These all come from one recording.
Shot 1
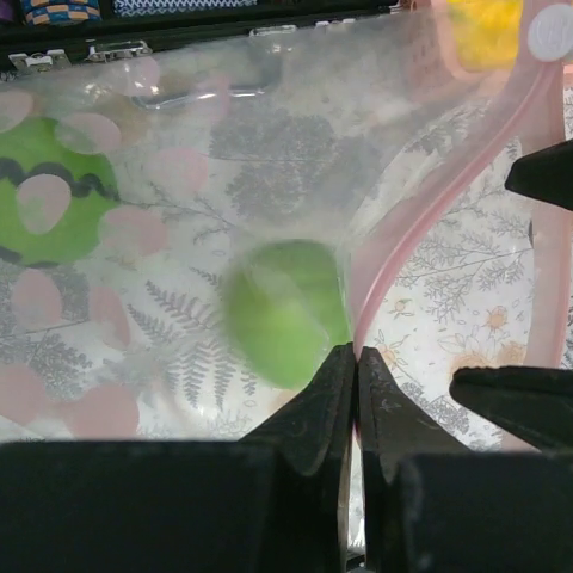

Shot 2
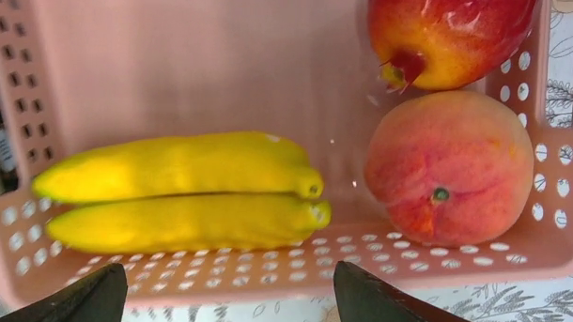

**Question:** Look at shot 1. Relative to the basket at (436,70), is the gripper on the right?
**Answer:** No

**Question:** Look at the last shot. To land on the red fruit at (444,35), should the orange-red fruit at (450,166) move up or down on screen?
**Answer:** up

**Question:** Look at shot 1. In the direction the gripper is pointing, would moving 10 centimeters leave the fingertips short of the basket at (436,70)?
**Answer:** Yes

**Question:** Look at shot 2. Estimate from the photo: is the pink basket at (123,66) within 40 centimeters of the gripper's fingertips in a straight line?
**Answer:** Yes

